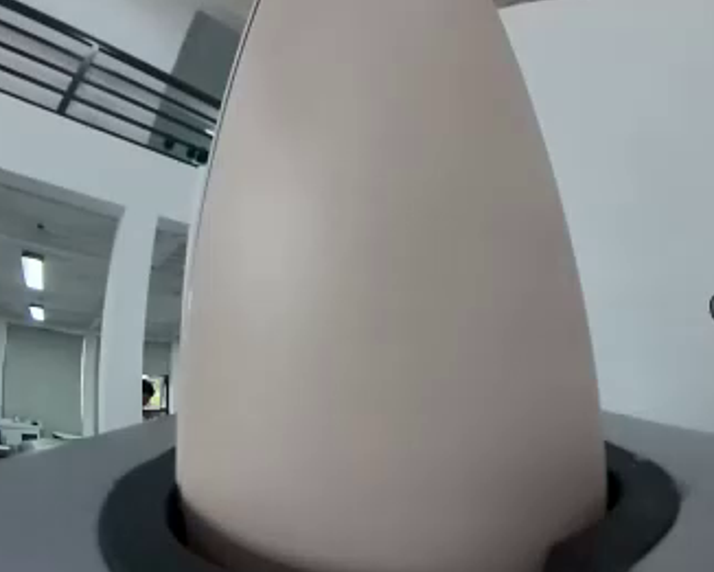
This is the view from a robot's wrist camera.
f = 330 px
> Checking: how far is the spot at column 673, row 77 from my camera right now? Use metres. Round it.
0.78 m.
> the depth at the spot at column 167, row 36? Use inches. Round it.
97 in.
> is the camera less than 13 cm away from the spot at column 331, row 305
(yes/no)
Yes.
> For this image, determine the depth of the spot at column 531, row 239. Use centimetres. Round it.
8 cm.
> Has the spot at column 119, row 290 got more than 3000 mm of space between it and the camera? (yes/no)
No.
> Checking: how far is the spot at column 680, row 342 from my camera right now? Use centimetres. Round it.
71 cm.
